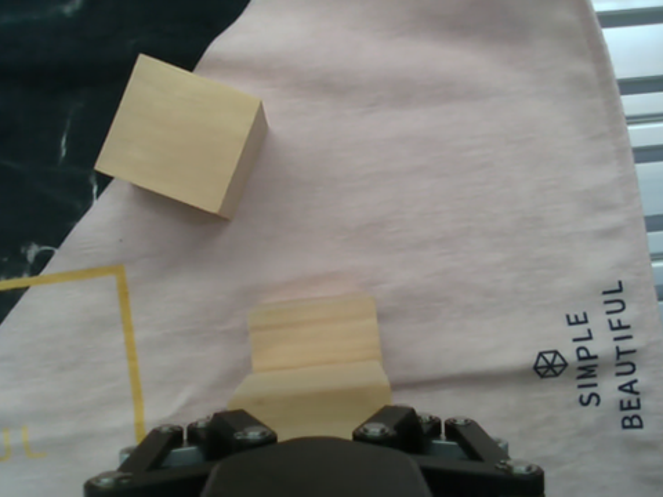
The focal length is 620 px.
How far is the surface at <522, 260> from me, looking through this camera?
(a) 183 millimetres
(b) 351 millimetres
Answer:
(b) 351 millimetres
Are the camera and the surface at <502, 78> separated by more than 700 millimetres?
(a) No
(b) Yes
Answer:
(a) No
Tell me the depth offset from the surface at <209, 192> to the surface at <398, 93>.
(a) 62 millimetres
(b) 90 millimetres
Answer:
(a) 62 millimetres
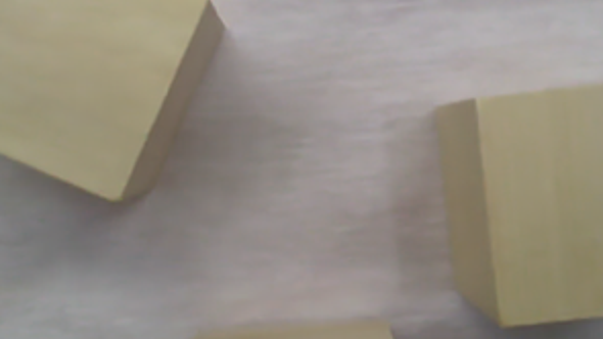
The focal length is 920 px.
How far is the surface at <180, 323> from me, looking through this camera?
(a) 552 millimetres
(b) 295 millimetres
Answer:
(b) 295 millimetres
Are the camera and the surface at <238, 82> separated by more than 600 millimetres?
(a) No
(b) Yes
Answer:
(a) No
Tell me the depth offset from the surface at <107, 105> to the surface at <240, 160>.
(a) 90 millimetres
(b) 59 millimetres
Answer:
(b) 59 millimetres
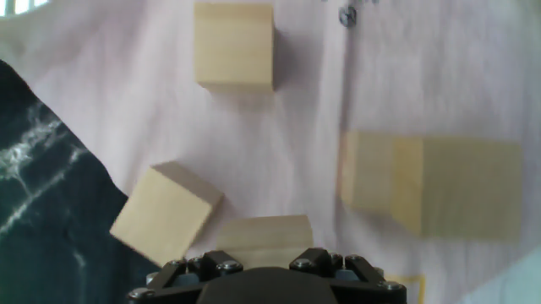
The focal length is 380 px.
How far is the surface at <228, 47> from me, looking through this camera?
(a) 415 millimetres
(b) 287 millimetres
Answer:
(b) 287 millimetres
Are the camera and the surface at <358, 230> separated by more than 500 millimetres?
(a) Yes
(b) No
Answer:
(b) No
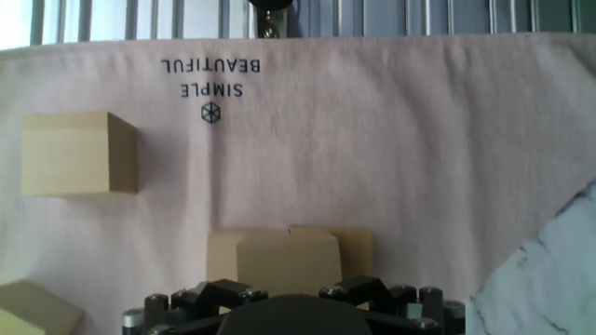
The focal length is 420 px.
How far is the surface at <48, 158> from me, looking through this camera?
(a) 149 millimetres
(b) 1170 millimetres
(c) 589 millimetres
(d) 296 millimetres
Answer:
(d) 296 millimetres
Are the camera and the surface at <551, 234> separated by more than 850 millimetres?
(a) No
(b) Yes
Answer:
(a) No
